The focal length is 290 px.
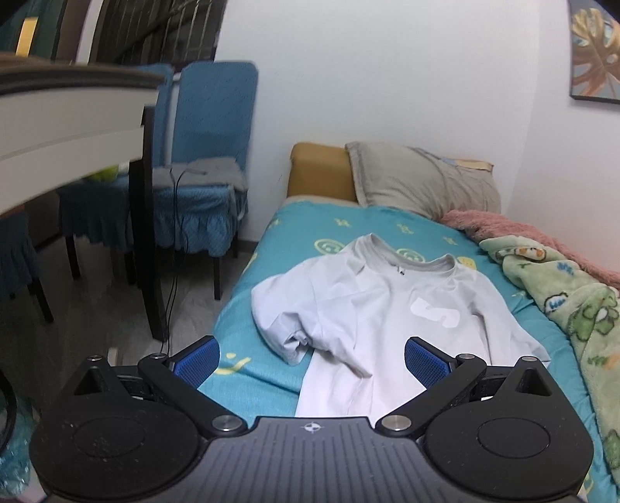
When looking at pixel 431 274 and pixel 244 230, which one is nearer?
pixel 431 274

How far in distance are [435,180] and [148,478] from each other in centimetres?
114.2

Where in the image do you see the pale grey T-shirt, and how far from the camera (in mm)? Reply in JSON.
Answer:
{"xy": [371, 310], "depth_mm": 440}

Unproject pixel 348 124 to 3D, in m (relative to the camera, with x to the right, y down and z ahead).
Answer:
(0.150, -0.619, 1.106)

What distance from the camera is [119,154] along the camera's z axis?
450 mm

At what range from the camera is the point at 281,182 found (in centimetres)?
123.4

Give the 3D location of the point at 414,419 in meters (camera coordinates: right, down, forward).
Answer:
(0.025, 0.038, 0.062)

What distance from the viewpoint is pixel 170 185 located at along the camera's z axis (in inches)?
32.35

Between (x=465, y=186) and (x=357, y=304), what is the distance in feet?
2.853

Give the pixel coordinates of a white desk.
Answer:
[66,127]

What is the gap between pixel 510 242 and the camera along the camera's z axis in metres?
0.705

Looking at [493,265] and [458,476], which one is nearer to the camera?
[458,476]

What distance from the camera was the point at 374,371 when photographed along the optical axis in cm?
32.3

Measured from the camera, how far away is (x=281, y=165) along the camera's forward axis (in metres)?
1.202

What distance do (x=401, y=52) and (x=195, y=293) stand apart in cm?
133.7

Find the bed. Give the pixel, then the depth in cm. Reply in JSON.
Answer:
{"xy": [294, 228], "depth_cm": 72.8}

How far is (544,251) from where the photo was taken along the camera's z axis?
0.648 m

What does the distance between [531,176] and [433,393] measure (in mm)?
1499

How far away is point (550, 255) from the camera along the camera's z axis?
2.077 feet

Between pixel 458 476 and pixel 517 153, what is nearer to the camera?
pixel 458 476

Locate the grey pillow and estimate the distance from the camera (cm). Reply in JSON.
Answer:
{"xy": [422, 182], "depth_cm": 98.7}
